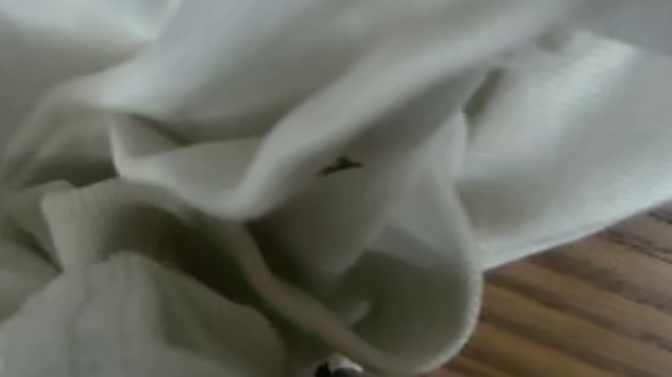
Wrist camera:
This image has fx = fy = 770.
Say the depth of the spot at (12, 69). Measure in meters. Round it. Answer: Roughly 0.10 meters.
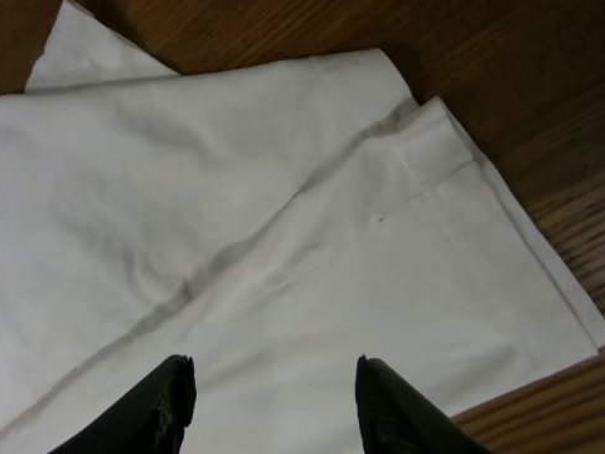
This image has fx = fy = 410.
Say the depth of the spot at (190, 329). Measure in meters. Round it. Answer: Roughly 0.23 meters.
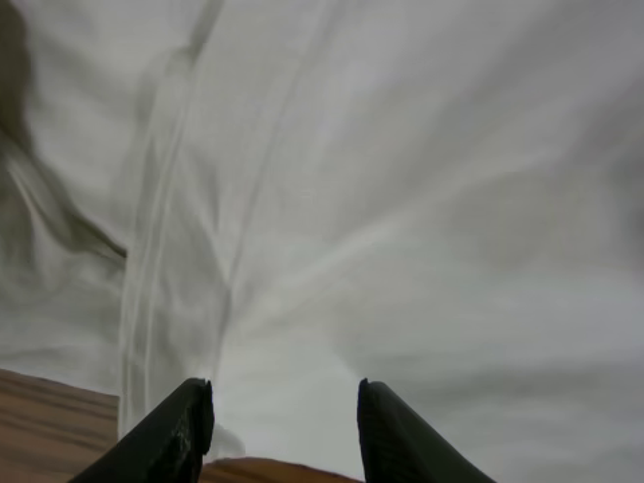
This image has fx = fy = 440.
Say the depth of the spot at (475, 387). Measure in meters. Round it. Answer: Roughly 0.17 meters.
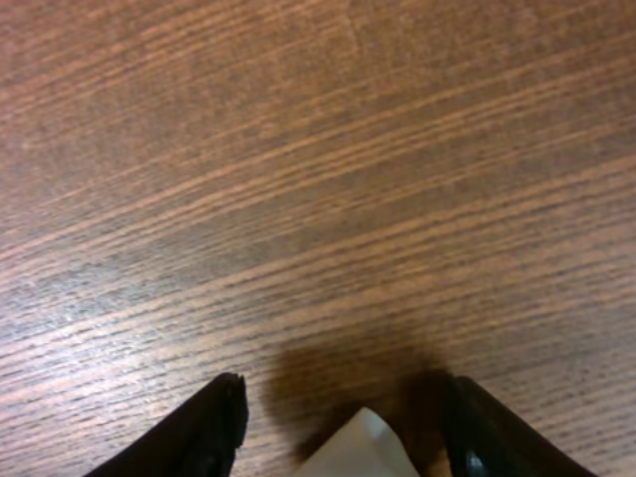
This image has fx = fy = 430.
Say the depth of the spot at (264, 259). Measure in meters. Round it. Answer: Roughly 0.11 meters.
